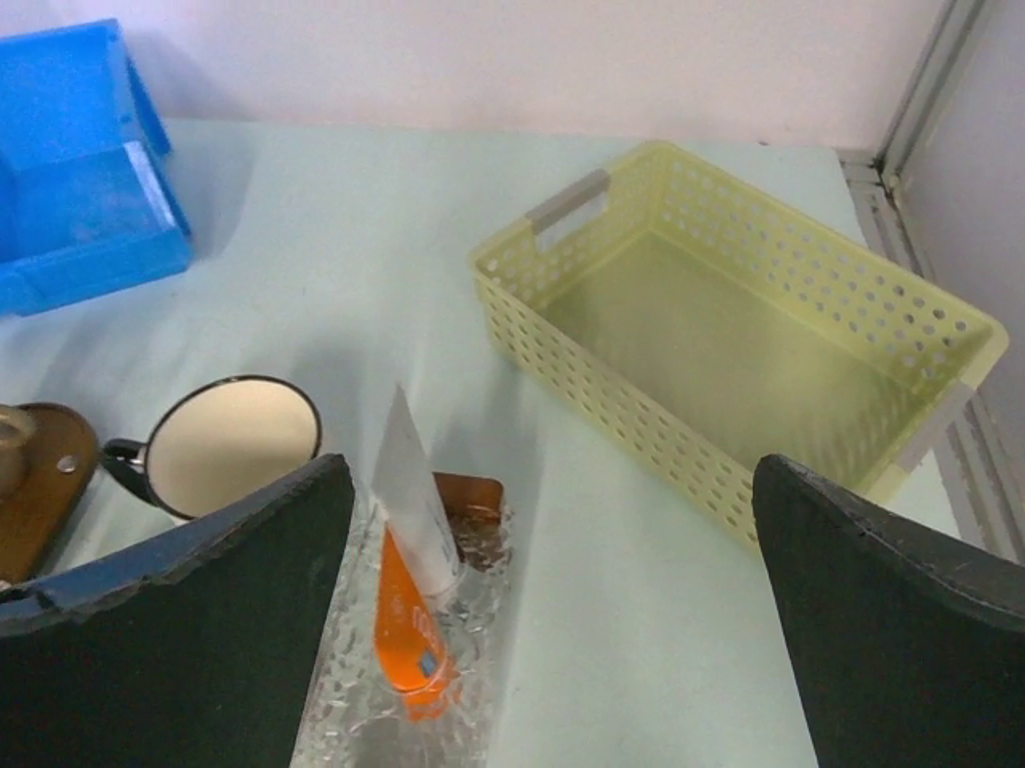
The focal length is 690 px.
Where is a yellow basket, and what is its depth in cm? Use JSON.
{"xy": [737, 340], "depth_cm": 51.9}
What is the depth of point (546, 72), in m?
0.67
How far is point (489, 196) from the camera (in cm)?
62.1
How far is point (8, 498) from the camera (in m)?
0.41
